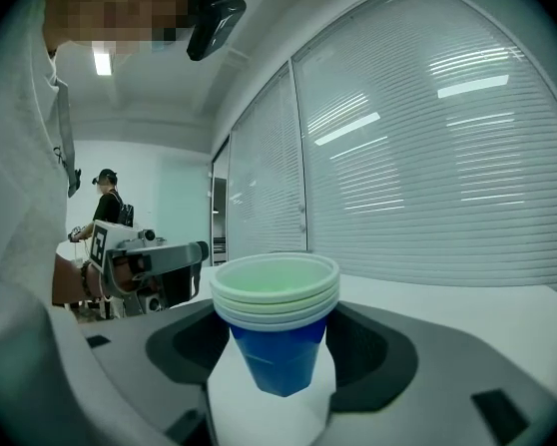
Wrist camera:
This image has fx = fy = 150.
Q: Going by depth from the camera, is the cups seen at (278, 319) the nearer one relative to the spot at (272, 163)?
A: yes
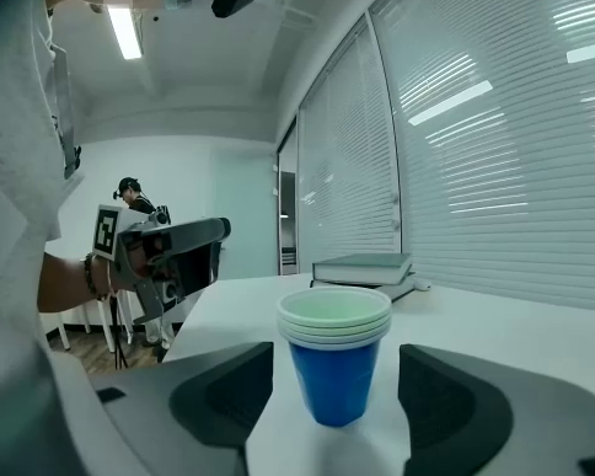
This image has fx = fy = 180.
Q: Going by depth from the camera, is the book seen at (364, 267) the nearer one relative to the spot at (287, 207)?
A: yes
